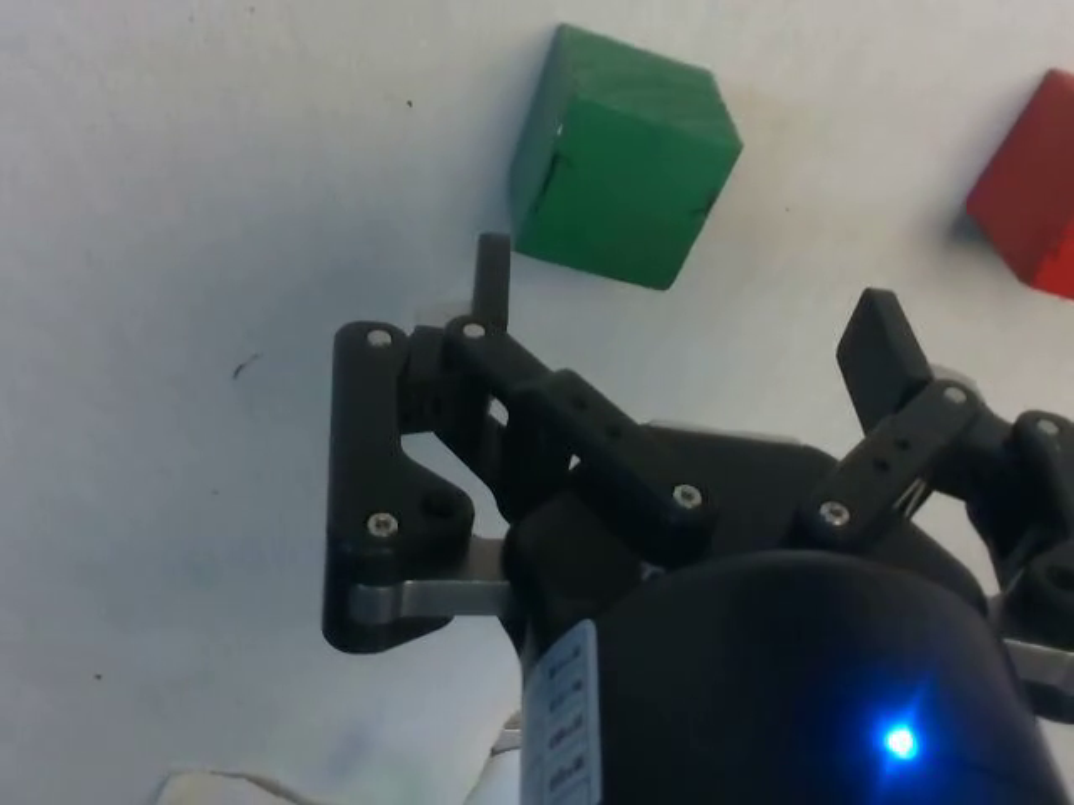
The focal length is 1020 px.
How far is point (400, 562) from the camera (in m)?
0.14
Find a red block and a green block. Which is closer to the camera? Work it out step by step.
Red block: pixel (1019, 202), depth ≈ 31.8 cm
Green block: pixel (628, 151), depth ≈ 27.0 cm
Depths: 27.0 < 31.8
Closer to the camera: green block
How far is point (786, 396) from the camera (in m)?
0.40
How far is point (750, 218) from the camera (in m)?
0.34
